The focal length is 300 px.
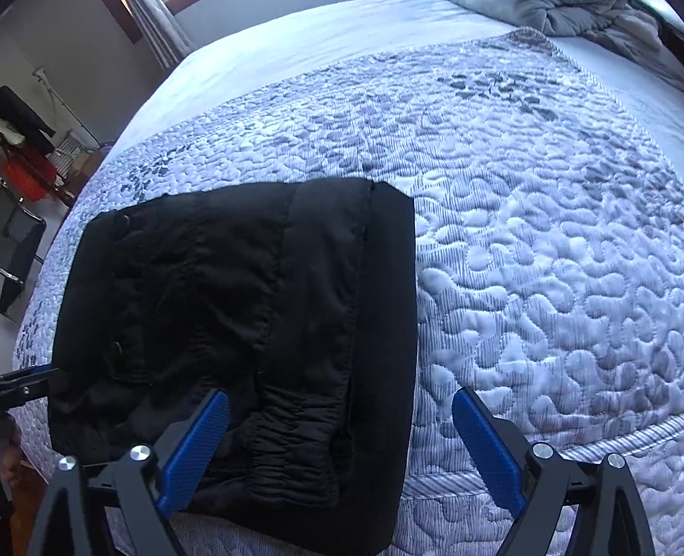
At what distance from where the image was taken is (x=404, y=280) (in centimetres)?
14.7

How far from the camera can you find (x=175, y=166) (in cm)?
40.6

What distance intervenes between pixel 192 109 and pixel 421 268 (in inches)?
27.59

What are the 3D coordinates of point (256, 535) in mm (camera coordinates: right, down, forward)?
(-59, 172, 138)

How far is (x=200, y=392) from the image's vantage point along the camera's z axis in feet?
0.402

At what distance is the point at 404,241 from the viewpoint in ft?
0.519

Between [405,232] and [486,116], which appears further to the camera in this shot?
[486,116]

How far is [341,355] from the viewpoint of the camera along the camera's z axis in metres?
0.109

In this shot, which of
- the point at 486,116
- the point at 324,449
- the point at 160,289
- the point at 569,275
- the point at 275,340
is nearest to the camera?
the point at 324,449

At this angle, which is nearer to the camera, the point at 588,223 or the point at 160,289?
the point at 160,289

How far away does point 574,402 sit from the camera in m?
0.127

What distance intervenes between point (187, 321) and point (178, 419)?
0.163 ft

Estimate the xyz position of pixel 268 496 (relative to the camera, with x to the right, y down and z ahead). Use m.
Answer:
(-0.028, 0.081, 0.087)

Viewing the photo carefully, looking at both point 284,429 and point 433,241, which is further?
point 433,241

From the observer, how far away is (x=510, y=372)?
14.6 centimetres

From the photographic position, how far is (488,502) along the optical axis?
121mm

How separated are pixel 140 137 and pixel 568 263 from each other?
3.026 feet

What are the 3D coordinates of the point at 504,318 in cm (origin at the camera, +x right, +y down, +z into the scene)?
(10.0, 2.3, 16.1)

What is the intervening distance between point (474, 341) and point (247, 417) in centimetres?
13.2

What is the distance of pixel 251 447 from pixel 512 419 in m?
0.142

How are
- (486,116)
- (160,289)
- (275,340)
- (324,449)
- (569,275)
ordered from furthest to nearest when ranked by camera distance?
1. (486,116)
2. (569,275)
3. (160,289)
4. (275,340)
5. (324,449)

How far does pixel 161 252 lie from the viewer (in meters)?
0.140

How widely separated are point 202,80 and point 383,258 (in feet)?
3.090
